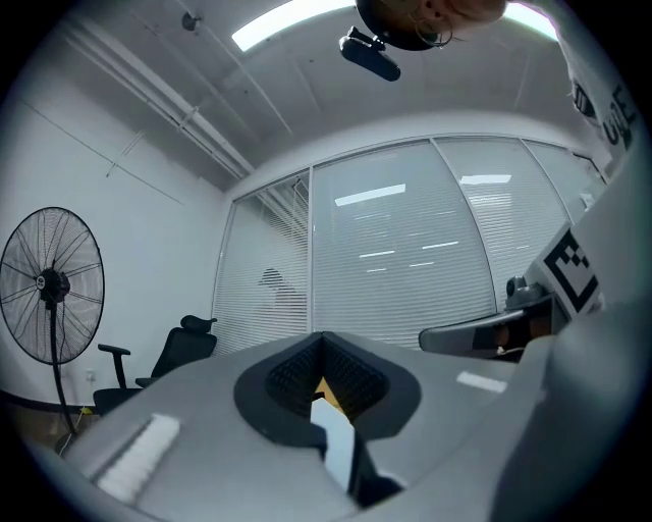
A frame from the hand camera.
Estimate the camera's range to point x=231, y=332. Roughly is fine.
4 feet
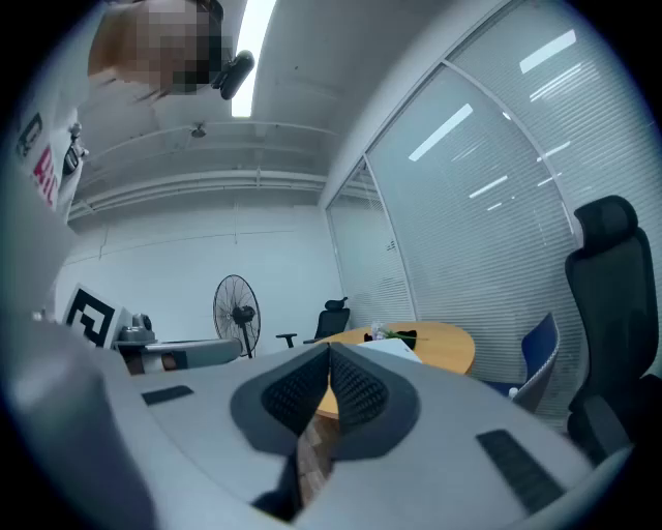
Estimate the camera's range to the folder seen at x=393, y=349. Roughly is fine.
2 feet
